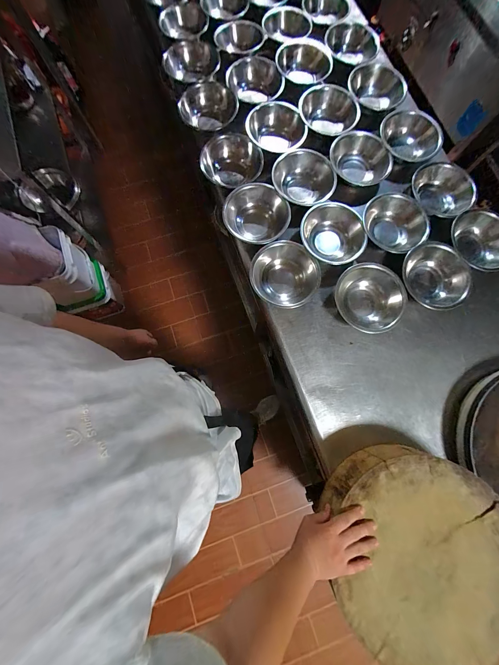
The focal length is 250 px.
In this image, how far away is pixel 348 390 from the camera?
69.4 centimetres

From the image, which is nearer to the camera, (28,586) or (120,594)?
(28,586)

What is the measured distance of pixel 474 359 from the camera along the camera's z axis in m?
0.714

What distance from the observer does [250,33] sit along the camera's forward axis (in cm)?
97.4

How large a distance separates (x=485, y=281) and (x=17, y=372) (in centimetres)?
106.8

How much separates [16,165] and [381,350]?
1.544 m

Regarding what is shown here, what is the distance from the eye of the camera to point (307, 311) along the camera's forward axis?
73.3 cm

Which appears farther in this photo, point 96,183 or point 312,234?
point 96,183

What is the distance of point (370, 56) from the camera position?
927 millimetres

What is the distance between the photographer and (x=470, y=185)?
75.6 cm

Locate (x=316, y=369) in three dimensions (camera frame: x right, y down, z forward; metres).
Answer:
(0.188, 0.103, 0.699)

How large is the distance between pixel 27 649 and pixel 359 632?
0.634 metres

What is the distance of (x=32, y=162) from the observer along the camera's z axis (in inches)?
44.44

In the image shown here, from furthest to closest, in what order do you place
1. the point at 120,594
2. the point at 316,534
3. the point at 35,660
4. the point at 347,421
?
the point at 347,421 → the point at 316,534 → the point at 120,594 → the point at 35,660

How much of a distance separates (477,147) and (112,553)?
2272mm

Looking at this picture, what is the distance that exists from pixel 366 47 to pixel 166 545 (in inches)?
59.68

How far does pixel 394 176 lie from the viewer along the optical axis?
2.834 ft

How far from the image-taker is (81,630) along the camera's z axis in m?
0.144

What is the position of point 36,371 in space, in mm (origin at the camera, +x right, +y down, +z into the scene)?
(-178, 33, 209)

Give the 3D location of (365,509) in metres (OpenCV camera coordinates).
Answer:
(0.244, 0.370, 0.523)

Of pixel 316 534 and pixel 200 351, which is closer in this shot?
pixel 316 534

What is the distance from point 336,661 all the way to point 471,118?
299.5 centimetres

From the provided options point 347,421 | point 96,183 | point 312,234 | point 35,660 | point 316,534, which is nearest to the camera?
point 35,660
